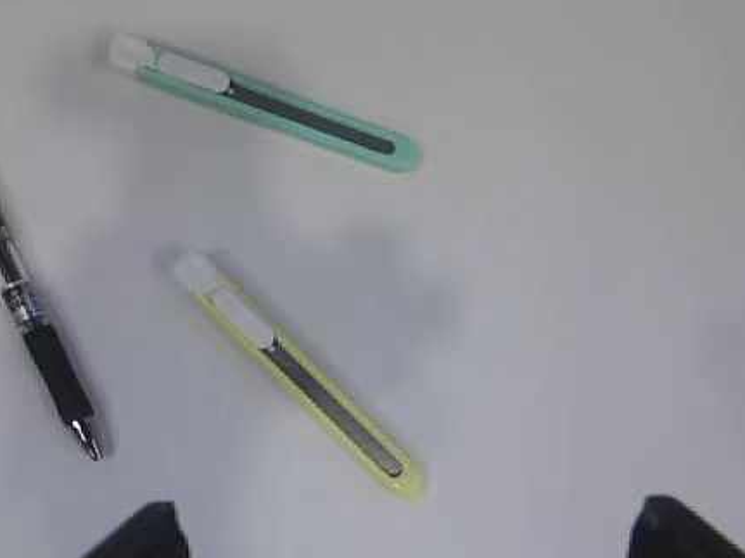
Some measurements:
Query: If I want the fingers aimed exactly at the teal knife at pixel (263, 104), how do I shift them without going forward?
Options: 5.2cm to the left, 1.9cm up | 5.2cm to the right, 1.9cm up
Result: 5.2cm to the left, 1.9cm up
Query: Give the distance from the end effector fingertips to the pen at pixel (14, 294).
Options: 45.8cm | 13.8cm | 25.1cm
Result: 25.1cm
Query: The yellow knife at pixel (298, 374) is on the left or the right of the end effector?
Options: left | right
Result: left
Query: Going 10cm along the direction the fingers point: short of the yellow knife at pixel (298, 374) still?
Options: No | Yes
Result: Yes
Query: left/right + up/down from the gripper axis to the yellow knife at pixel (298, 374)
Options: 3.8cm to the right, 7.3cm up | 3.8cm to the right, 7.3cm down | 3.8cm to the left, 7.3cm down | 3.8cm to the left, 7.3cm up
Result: 3.8cm to the left, 7.3cm down
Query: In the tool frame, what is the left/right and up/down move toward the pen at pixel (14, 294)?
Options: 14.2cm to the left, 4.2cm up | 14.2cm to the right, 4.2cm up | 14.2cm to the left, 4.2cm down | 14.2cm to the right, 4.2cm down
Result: 14.2cm to the left, 4.2cm down
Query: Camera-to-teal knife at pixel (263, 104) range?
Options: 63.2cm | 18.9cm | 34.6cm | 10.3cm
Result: 34.6cm
